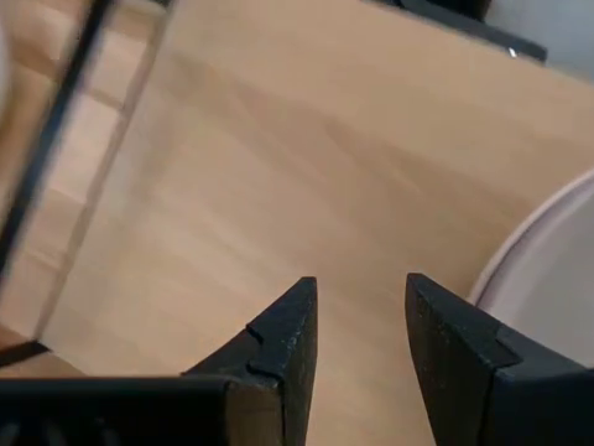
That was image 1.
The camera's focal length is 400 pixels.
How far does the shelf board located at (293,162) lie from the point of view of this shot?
Roughly 164 mm.

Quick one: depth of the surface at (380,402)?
Roughly 156 mm.

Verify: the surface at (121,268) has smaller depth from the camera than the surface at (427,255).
No.

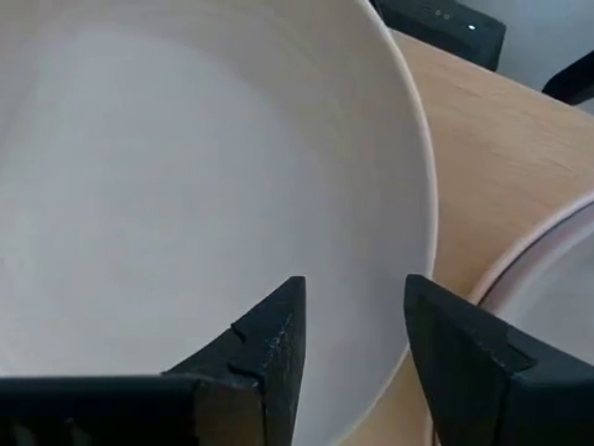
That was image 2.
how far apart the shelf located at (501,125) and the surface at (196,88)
Roughly 111 mm.

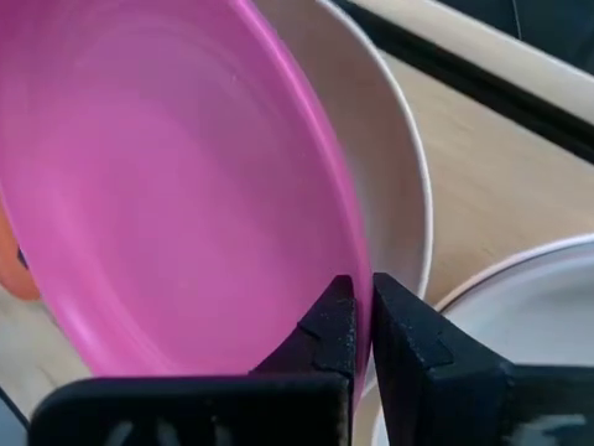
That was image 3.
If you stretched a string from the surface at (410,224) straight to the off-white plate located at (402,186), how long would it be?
Roughly 16 mm.

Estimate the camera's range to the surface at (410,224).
Roughly 160 mm.

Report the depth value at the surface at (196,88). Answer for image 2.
Roughly 152 mm.

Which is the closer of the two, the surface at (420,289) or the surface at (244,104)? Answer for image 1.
The surface at (420,289).

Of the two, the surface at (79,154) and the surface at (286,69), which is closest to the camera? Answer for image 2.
The surface at (286,69).

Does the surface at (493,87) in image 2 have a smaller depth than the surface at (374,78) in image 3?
Yes.

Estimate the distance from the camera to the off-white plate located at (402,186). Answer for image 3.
Roughly 160 mm.

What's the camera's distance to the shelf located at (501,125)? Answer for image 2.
Roughly 133 mm.

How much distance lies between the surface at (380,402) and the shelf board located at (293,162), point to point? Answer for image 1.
Roughly 102 mm.

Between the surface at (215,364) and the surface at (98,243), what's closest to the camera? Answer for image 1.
The surface at (215,364).

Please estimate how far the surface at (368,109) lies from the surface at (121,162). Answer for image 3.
Roughly 99 mm.

